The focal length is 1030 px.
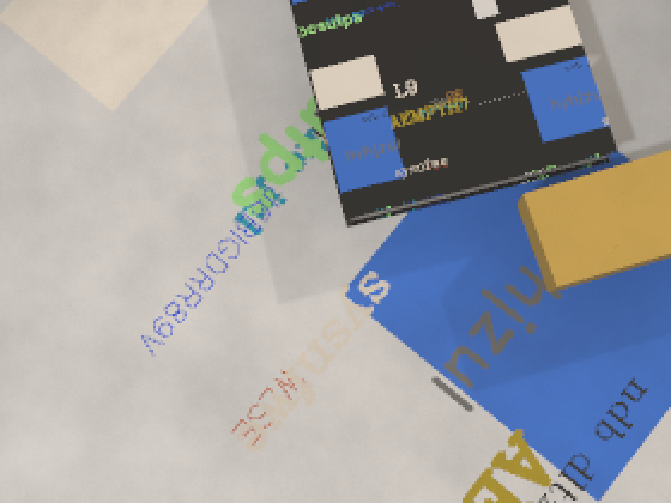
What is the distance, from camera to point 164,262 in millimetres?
477

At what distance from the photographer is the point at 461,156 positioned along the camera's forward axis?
0.458 meters

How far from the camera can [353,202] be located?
45.7 cm

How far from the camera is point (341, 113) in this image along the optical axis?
1.521ft

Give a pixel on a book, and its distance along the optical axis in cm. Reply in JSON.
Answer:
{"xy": [432, 17], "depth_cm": 46.9}
